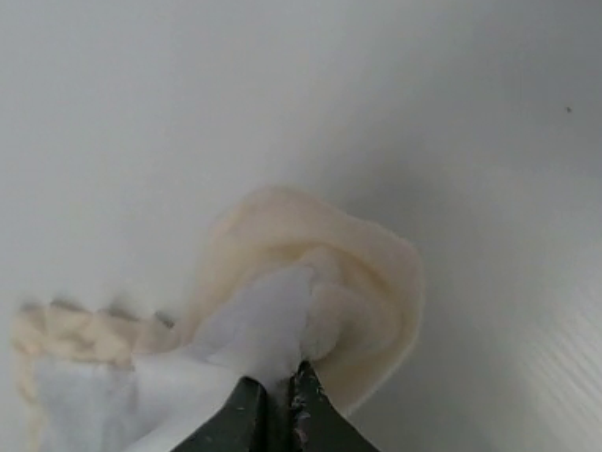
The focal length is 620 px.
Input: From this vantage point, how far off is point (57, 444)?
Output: 43.1 centimeters
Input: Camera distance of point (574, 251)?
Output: 26.6 centimeters
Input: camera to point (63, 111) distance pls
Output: 41.4 centimeters
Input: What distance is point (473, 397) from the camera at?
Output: 29.4 centimeters
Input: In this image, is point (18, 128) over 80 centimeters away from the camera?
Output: no
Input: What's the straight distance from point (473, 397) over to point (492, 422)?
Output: 1.5 centimeters
